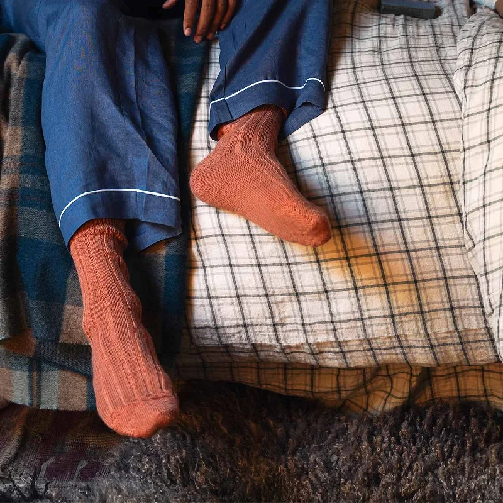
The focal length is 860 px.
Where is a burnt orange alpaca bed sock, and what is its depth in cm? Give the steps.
Location: (118, 336)
Opposite edges: (90, 221), (144, 436)
Size in the image = sqrt((144 - 90)^2 + (436 - 221)^2) = 222 px
Physical size: about 33.4 cm
Distance = focal length * physical size / size in the image = 860 * 33.4 / 222 = 129.4 cm
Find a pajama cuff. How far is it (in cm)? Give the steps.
Location: (126, 207)
Opposite edges: (61, 211), (180, 216)
Size in the image = sqrt((180 - 61)^2 + (216 - 211)^2) = 119 px
Physical size: about 19.3 cm
Distance = focal length * physical size / size in the image = 860 * 19.3 / 119 = 139.5 cm
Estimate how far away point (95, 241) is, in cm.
135.4
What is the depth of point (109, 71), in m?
1.478
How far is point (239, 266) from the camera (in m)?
1.418
